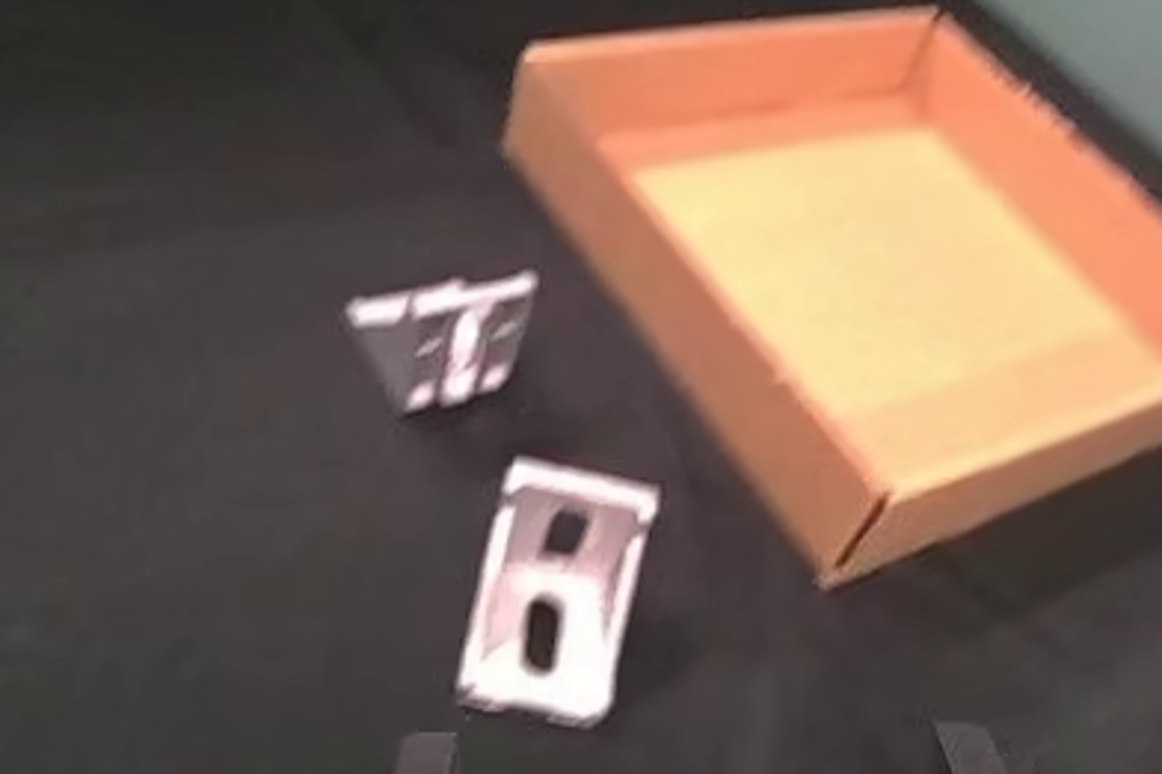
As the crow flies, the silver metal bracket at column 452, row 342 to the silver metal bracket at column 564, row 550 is 6.2 cm.
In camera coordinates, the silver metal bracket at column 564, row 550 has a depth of 28.9 cm.
